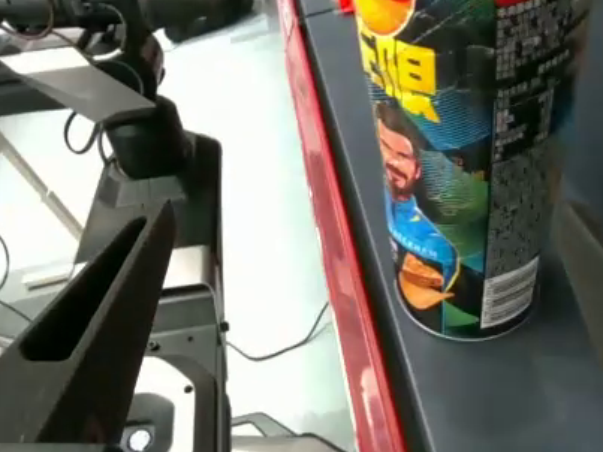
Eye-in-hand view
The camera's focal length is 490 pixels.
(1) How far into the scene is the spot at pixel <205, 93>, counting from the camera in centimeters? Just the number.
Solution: 240.8
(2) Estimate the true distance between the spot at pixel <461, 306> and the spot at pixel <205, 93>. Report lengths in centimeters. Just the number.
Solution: 237.2
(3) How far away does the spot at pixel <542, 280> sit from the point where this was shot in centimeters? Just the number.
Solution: 22.6
